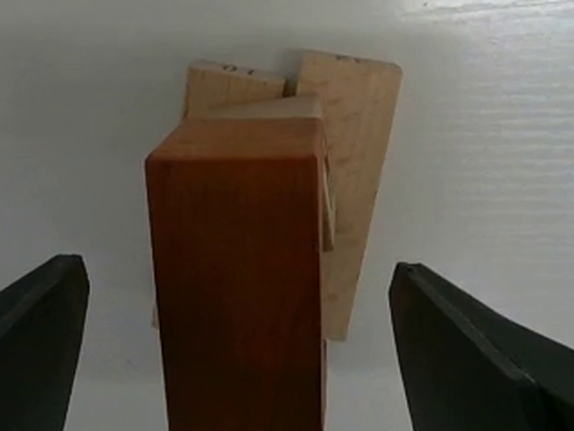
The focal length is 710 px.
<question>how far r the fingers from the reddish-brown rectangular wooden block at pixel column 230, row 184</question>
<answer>The gap is 37 millimetres.</answer>
